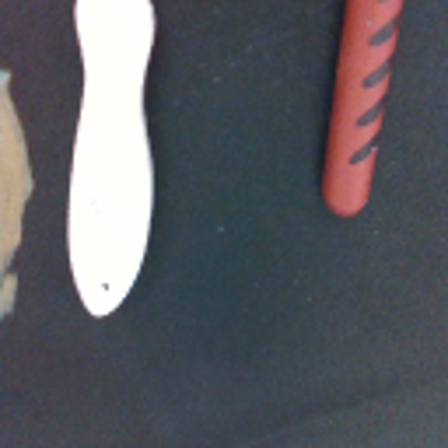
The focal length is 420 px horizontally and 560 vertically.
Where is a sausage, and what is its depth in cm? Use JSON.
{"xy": [362, 106], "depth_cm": 18.1}
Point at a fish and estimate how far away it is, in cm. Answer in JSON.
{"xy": [113, 148], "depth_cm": 18.4}
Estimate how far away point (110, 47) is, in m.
0.170
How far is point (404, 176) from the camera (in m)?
0.202
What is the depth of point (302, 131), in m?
0.195
